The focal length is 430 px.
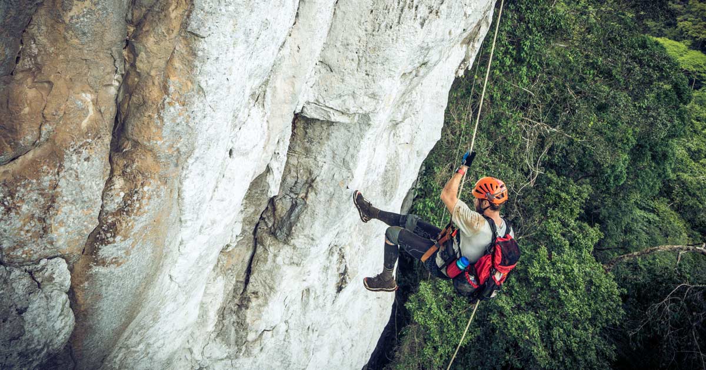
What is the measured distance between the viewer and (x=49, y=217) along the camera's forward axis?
2.75 metres

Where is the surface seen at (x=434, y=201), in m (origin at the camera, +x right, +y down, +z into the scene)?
(1.73, 0.36, 9.06)

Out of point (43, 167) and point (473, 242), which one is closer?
point (43, 167)

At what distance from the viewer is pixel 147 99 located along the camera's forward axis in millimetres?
2881

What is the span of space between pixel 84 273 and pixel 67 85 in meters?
1.28

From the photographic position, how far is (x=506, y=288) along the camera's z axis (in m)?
8.70

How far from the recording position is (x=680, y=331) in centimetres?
758

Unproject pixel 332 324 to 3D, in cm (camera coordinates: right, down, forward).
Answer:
(-32, 214, 654)

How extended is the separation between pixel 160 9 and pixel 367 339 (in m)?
6.59

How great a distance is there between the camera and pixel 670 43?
13203 millimetres

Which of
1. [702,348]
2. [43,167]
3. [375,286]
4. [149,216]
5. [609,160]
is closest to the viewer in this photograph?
[43,167]

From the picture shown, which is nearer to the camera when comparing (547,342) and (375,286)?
(375,286)

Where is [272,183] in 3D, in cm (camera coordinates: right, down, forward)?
(-87, -2, 460)

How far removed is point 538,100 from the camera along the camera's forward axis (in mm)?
9594

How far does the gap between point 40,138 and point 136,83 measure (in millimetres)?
665

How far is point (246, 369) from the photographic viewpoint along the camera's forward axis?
5.40 m

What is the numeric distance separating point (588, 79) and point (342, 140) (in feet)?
24.7

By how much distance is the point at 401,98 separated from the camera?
17.4 feet

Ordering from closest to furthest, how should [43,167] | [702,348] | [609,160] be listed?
1. [43,167]
2. [702,348]
3. [609,160]

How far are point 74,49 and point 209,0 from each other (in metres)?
0.89

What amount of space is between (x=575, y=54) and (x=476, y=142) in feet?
9.72

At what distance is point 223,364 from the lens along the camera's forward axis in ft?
17.1

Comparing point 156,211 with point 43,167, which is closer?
point 43,167
